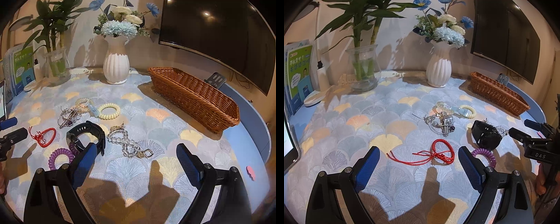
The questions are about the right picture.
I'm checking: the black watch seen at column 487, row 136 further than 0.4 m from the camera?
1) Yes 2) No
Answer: 2)
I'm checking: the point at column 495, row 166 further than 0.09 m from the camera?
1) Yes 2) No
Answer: 1)
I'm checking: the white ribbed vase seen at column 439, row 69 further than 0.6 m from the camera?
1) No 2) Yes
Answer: 1)
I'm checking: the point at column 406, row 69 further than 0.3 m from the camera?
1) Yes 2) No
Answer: 1)
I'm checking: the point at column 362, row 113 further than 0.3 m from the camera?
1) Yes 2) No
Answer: 2)
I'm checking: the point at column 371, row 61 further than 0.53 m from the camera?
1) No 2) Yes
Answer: 1)
